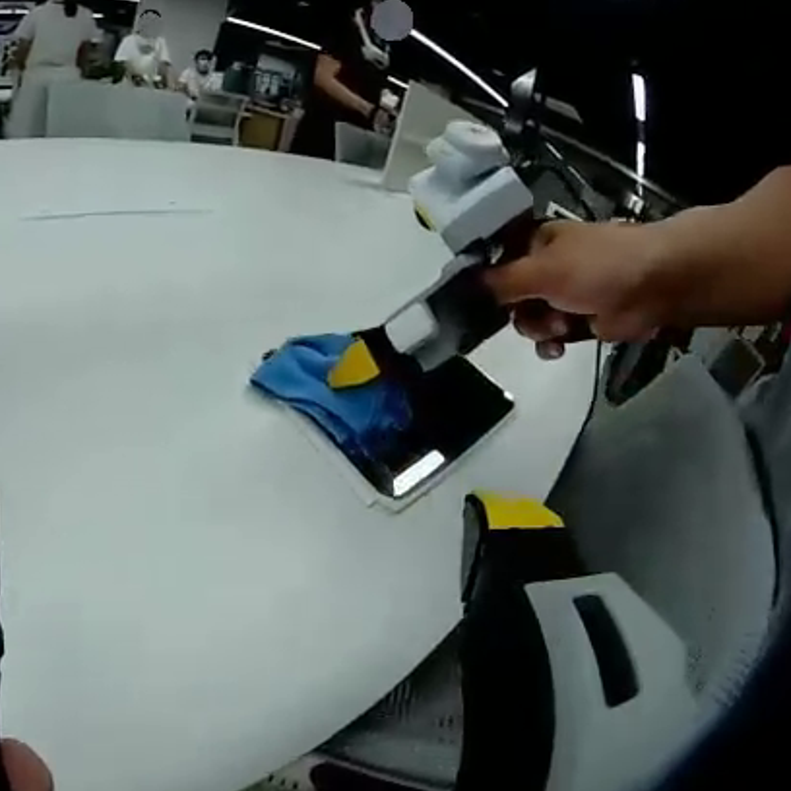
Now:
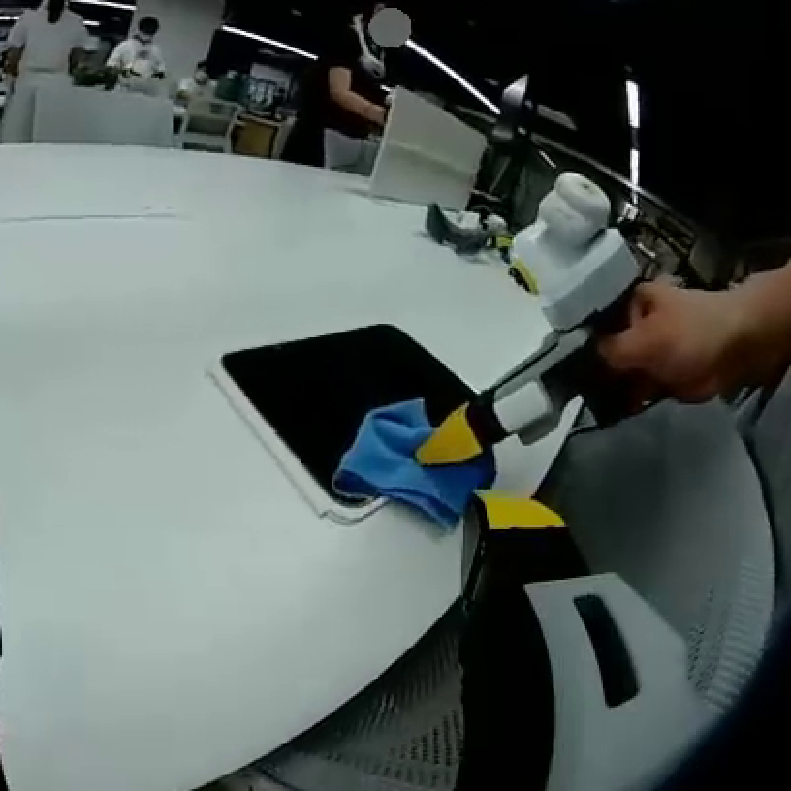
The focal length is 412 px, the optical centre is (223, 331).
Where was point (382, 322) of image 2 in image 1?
hidden
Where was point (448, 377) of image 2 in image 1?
[471, 372]
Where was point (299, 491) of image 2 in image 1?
[342, 485]
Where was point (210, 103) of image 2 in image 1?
[216, 95]
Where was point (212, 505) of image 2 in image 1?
[262, 501]
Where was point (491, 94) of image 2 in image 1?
[499, 86]
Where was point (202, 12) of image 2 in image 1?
[206, 4]
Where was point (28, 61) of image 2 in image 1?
[36, 54]
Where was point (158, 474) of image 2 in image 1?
[207, 472]
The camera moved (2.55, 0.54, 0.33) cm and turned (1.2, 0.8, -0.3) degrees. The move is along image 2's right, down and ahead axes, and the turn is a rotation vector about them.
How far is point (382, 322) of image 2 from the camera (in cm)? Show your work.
Same point in image 1: hidden, so can't triangulate
Estimated depth ≈ 47.0 cm
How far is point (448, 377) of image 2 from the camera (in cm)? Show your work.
Same point in image 1: (471, 372)
Lens distortion: too large to triangulate
Estimated depth ≈ 37.8 cm
